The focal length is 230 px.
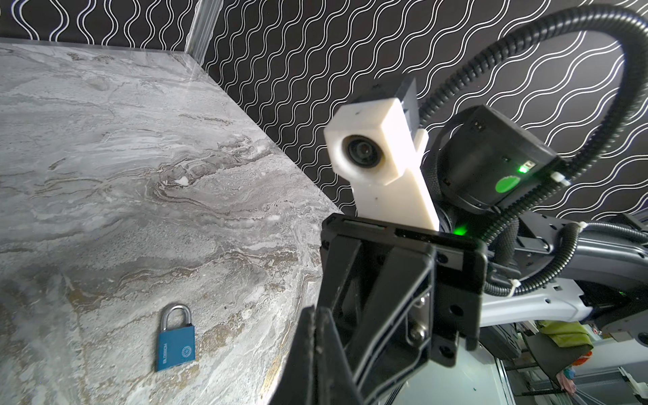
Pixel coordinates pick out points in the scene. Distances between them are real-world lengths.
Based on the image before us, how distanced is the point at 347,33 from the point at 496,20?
27.8 cm

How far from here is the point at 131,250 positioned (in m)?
0.29

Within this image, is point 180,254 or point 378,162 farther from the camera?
point 180,254

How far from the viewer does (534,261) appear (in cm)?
20.2

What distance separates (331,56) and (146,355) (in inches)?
23.34

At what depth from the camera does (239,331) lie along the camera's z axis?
316 millimetres

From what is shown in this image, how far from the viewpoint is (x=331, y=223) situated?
0.16 meters

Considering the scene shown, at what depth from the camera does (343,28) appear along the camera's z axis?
0.51m

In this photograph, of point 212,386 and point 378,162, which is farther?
point 212,386

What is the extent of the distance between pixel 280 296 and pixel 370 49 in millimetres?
507

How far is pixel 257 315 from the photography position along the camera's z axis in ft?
1.12

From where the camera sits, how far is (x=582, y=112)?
41.3cm

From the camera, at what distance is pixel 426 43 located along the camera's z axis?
45.7 cm

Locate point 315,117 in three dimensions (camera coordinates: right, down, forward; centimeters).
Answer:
(-0.8, -18.3, 61.7)

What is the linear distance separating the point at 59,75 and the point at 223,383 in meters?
0.50

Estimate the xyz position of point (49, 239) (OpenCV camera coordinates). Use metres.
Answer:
(-0.298, 0.053, 0.251)

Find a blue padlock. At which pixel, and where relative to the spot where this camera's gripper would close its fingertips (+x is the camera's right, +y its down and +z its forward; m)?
(176, 345), offset (-0.160, 0.114, 0.162)

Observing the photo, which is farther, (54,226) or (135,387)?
(54,226)
